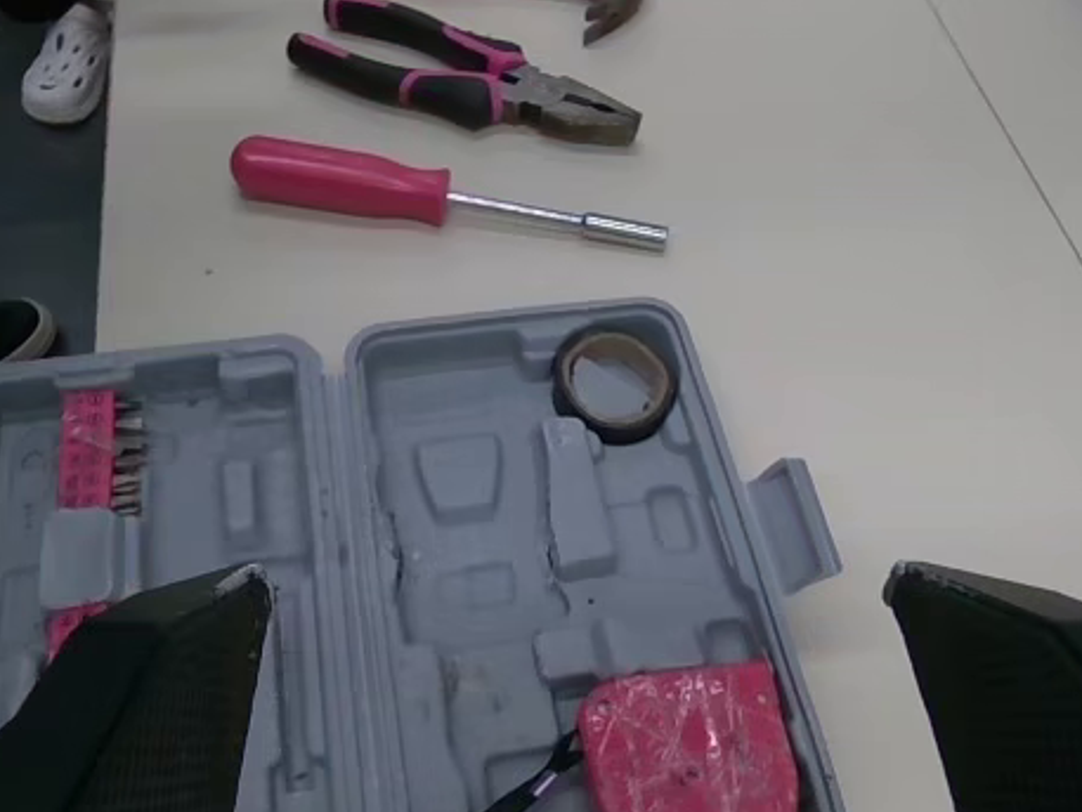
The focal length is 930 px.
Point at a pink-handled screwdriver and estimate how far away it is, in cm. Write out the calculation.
Location: (301, 173)
Edges: (233, 163), (667, 235)
Span in pixels = sqrt((667 - 233)^2 + (235 - 163)^2) = 440 px
True span ≈ 16.6 cm
Depth = focal length * true span / span in pixels = 930 * 16.6 / 440 = 35.1 cm
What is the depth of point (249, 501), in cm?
28.8
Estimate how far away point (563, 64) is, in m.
0.399
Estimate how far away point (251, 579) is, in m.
0.096
